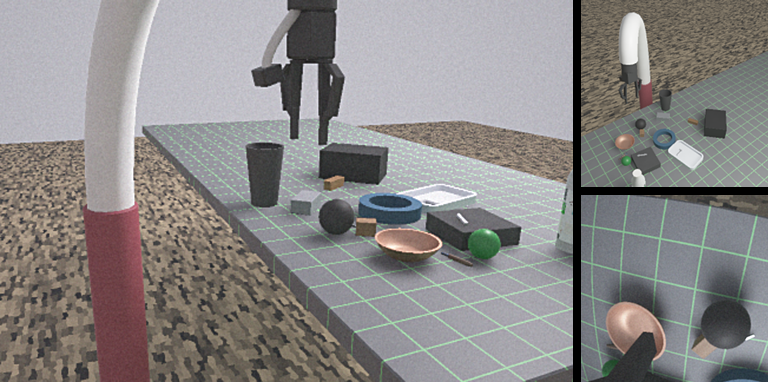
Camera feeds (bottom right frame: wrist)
Compute the depth of pixel (621, 339) in camera coordinates.
11.9 inches

Compute the depth of the block at (702, 347) in camera coordinates.
9.9 inches

Compute the depth of the ball at (726, 324) in camera coordinates.
7.8 inches

Compute the depth of the bowl at (633, 325) in camera coordinates.
11.8 inches

Compute the depth of pixel (588, 348) in camera coordinates.
14.3 inches

Compute the depth of pixel (635, 326) in camera coordinates.
11.7 inches

Pixel (688, 351) — depth?
11.4 inches

Farther one, pixel (683, 203) or pixel (633, 337)?
pixel (633, 337)

